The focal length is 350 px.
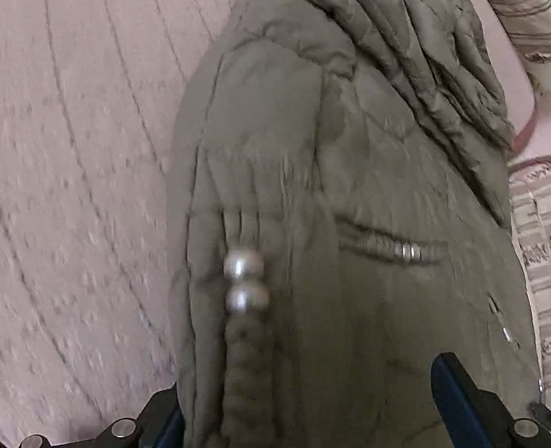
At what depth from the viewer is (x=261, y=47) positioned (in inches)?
6.81

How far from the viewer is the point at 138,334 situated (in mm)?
114

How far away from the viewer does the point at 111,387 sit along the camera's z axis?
0.100 metres

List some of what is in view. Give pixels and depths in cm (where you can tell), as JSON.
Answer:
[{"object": "olive quilted hooded jacket", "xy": [348, 201], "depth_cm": 17.9}, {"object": "pink quilted bed cover", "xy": [17, 113]}]

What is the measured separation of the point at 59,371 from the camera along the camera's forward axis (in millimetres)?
90

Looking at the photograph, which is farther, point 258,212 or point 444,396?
point 258,212

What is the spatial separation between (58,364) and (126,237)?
53 mm

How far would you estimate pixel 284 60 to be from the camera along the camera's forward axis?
182mm

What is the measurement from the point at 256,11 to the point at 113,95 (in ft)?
0.331

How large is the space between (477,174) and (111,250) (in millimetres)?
443

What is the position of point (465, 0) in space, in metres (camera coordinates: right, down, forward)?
(0.223, -0.297, 0.330)

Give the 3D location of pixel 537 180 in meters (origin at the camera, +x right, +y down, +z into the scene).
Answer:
(0.726, -0.148, 0.779)

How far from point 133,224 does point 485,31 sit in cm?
78.6

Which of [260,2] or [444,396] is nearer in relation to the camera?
[444,396]

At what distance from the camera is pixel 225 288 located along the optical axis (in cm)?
11.0

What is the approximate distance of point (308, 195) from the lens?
0.156m

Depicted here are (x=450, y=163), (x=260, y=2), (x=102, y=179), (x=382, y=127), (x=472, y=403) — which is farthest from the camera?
(x=450, y=163)

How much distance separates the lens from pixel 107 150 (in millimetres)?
126
